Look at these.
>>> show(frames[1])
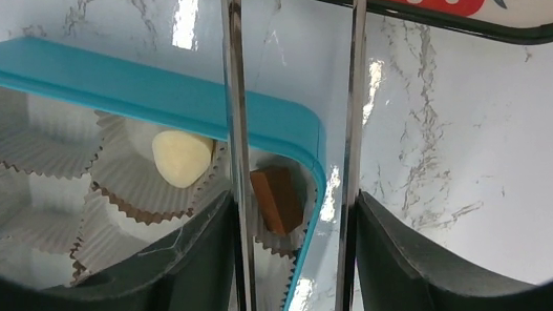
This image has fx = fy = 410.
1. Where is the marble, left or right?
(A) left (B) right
B
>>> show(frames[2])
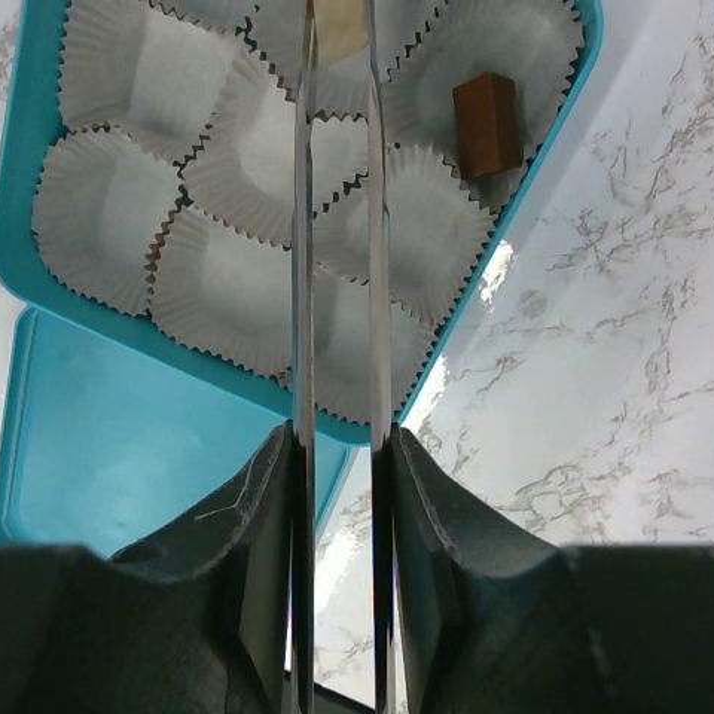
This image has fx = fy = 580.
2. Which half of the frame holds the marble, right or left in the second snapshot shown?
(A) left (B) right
B
